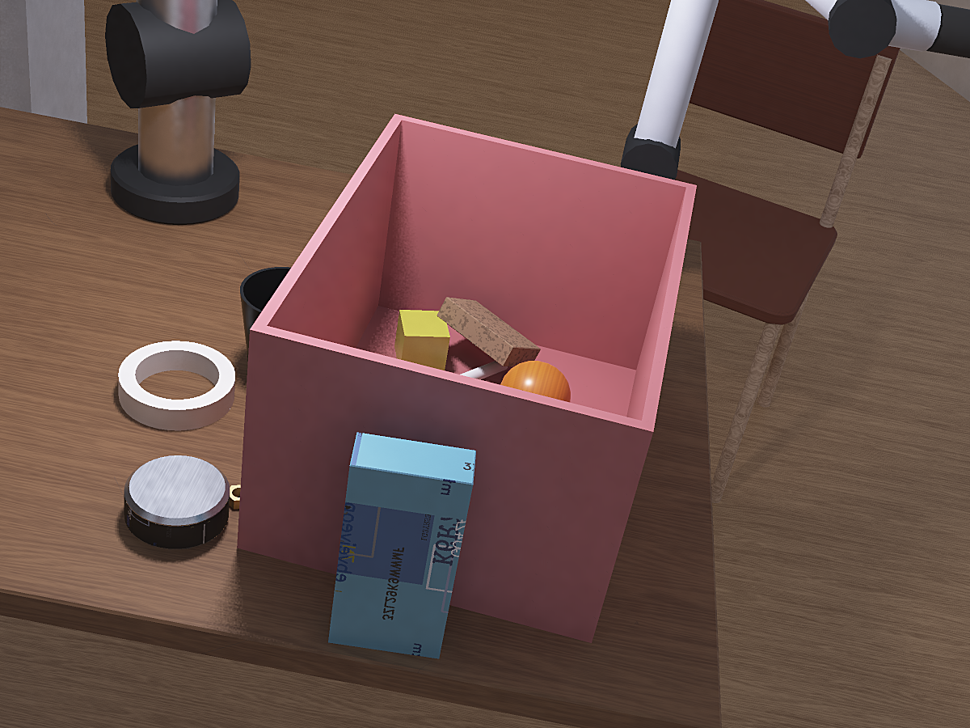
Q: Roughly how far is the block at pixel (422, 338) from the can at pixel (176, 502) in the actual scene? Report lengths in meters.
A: 0.3 m
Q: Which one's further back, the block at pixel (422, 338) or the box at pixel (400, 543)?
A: the block
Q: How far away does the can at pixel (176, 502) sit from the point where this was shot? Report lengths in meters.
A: 1.1 m
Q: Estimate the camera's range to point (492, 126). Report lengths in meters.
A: 3.8 m
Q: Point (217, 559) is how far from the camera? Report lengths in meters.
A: 1.1 m
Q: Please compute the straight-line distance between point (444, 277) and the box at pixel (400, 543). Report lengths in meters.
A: 0.5 m
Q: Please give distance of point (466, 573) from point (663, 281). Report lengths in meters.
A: 0.4 m
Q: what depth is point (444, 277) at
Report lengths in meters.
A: 1.4 m
